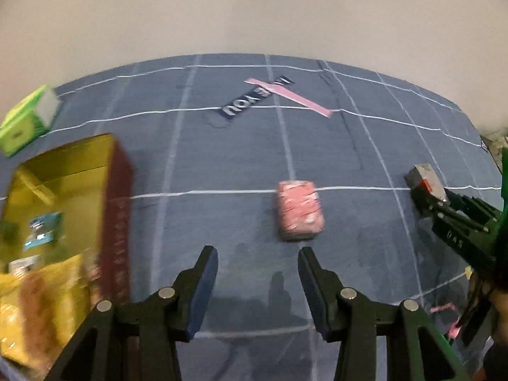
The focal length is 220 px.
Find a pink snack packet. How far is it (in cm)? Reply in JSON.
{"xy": [299, 208], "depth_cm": 17.3}
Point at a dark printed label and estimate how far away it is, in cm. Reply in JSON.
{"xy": [239, 103], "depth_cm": 27.0}
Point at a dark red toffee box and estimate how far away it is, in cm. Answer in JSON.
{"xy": [119, 203], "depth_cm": 15.9}
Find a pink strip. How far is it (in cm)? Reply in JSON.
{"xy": [289, 95], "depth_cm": 28.8}
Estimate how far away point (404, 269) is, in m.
0.17
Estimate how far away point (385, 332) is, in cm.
6.0
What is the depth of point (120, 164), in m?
0.17
